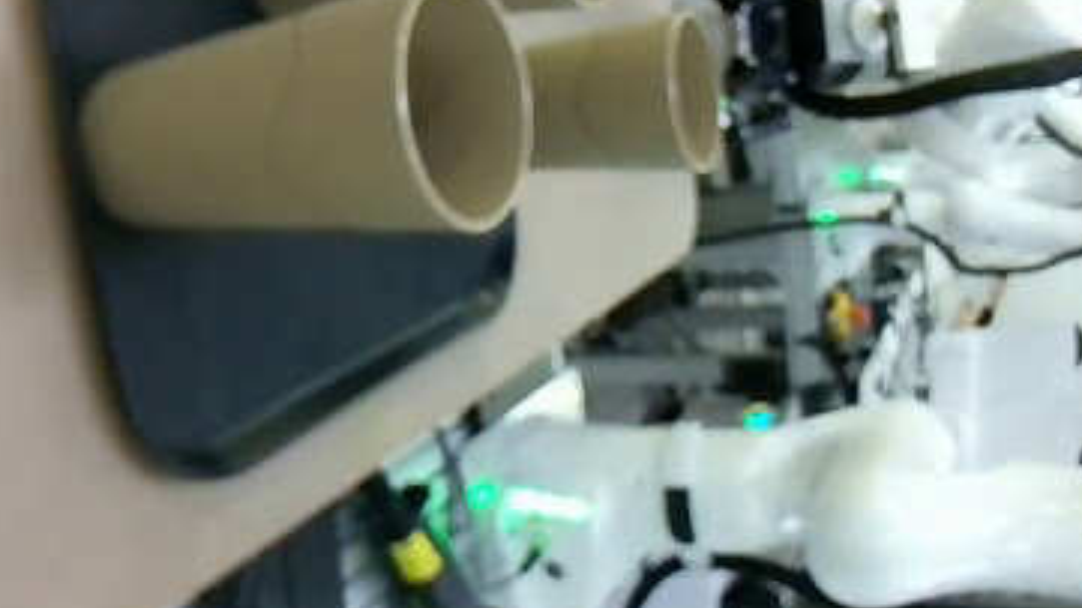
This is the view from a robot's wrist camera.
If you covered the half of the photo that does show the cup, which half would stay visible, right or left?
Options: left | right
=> right
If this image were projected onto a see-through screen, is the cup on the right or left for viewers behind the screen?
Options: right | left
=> right
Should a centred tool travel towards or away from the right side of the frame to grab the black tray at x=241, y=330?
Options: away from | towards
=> away from
